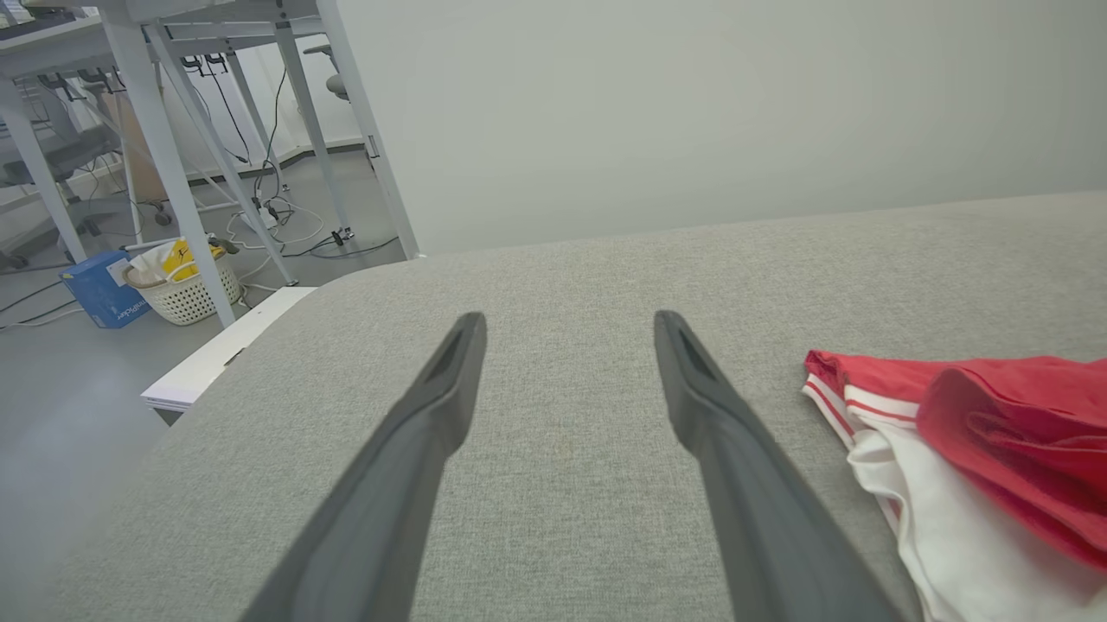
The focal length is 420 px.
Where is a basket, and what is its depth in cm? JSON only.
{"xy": [186, 289], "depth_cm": 119.0}
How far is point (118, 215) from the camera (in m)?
2.175
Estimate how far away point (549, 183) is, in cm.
67.0
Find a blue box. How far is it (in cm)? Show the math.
Location: (99, 289)
Opposite edges: (90, 258), (124, 326)
Size in the image = sqrt((124 - 90)**2 + (326 - 258)**2) = 76 px
Actual size ~ 23.2 cm
Depth = focal length * actual size / size in the image = 420 * 23.2 / 76 = 128.2 cm
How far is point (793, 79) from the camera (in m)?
0.550
